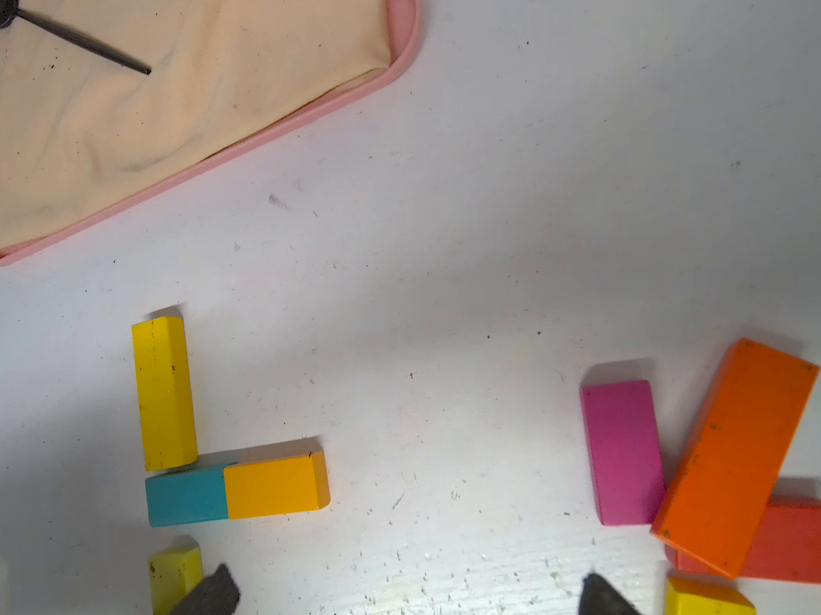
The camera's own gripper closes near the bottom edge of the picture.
To get my fingers lined up with the orange-yellow block seen at (281,486), which way and how far do I move sideways? Use a full sentence.
For the fingers to line up with the orange-yellow block seen at (281,486), the hand should shift 65 millimeters to the left.
Compute the lateral displacement of the red block seen at (795,553) from the center of the fingertips. Use a full sentence.
The sideways correction needed to align the end effector with the red block seen at (795,553) is 163 millimeters to the right.
State the lateral offset of the orange block seen at (733,458) with respect to the gripper tips. Use a full sentence.
Relative to the jaws, the side-to-side position of the orange block seen at (733,458) is 138 millimeters to the right.
Along the gripper's forward direction, how far do the fingertips have left to the orange block seen at (733,458)? Use a full sentence.
Only counting the approach direction, the orange block seen at (733,458) is forward of the fingertip plane by 73 millimeters.
